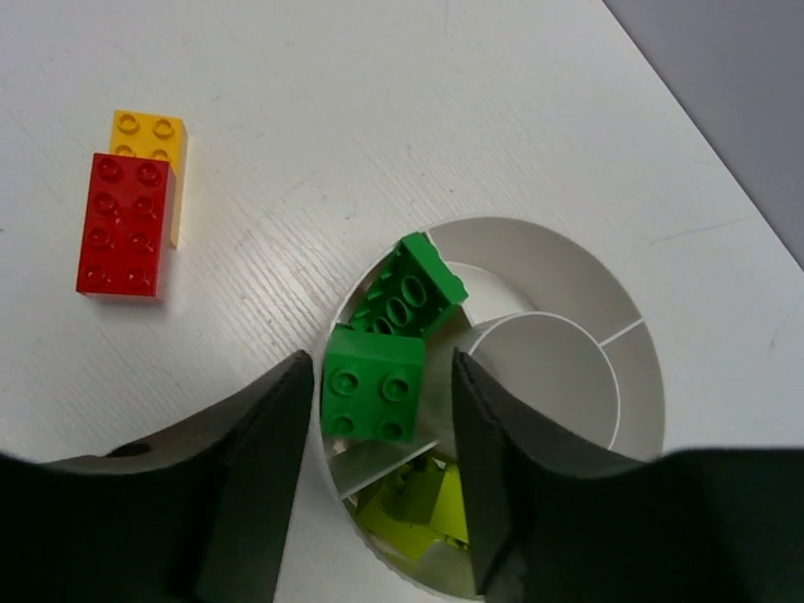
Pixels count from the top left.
### What would you say the width of the square green brick located at (372, 369) is? Use centimeters. Tell me briefly.
roughly 3.1 cm

### which one closer to camera, the yellow brick located at (141, 135) or the square green brick located at (372, 369)? Answer in a sentence.
The closer one is the square green brick.

